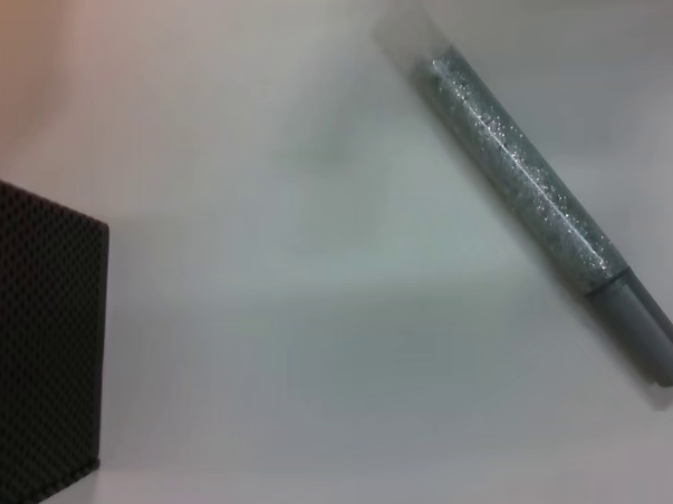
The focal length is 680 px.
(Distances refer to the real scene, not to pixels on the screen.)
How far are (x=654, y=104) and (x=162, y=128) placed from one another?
14.6 centimetres

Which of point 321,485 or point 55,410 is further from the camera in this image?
point 321,485

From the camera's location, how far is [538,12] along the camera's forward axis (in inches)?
8.06

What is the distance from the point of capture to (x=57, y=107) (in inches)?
8.25

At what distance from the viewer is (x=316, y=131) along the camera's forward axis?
0.668ft

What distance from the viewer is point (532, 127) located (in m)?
0.201

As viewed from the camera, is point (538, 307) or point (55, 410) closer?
point (55, 410)

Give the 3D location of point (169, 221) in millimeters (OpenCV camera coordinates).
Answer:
(-50, -9, 203)

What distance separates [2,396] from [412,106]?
132 mm

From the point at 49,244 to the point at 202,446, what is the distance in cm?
7.3

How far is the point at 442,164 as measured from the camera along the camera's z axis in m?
0.201

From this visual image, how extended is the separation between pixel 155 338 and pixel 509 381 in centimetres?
10.2

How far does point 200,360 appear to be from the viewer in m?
0.197

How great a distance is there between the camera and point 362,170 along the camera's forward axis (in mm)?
201

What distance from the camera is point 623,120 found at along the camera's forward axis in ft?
0.656

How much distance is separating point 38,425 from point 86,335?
3.3cm

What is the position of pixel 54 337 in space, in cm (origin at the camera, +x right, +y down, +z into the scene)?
(-6.7, 2.0, 16.2)

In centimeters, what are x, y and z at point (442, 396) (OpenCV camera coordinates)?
(3.0, 4.1, 19.3)

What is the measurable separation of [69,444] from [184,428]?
1.30 inches

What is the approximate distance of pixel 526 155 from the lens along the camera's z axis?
7.47 inches
